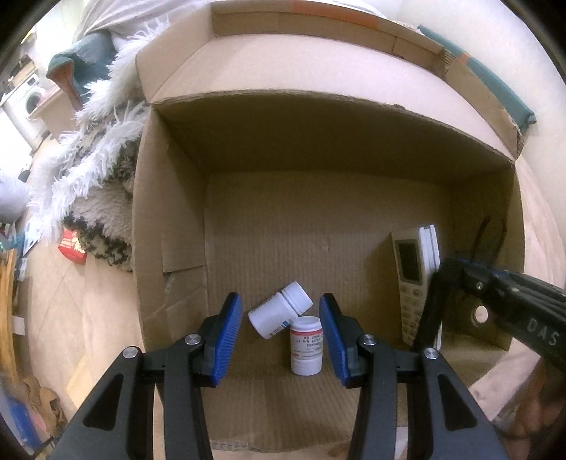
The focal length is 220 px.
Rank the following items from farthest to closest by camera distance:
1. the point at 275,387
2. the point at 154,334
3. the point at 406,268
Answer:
the point at 406,268, the point at 275,387, the point at 154,334

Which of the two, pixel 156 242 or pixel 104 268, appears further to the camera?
pixel 104 268

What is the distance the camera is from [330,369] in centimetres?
16.2

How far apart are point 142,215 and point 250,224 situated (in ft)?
0.350

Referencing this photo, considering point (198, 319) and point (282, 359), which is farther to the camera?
point (282, 359)

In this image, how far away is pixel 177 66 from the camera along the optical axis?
0.095m

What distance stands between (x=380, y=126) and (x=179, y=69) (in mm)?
128

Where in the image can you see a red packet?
(73, 246)

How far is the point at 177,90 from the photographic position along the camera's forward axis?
7.9 centimetres

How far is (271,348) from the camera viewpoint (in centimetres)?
17.4

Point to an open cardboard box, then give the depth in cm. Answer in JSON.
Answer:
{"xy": [170, 212], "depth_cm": 10.8}

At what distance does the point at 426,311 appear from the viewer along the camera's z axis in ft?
0.432

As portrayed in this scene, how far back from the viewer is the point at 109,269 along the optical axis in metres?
0.189

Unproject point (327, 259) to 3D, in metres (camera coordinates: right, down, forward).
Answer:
(0.040, 0.016, 0.184)

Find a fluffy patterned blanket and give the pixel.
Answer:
(96, 159)

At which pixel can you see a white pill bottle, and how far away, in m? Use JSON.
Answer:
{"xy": [279, 315], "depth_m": 0.156}

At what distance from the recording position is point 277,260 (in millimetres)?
181

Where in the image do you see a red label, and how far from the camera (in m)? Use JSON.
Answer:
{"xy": [306, 345], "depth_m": 0.157}

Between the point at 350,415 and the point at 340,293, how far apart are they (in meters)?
0.105

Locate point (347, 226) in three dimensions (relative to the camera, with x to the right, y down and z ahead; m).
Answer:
(0.058, -0.012, 0.187)

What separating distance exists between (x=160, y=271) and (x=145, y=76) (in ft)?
0.323

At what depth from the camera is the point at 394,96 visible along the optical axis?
3.54 inches
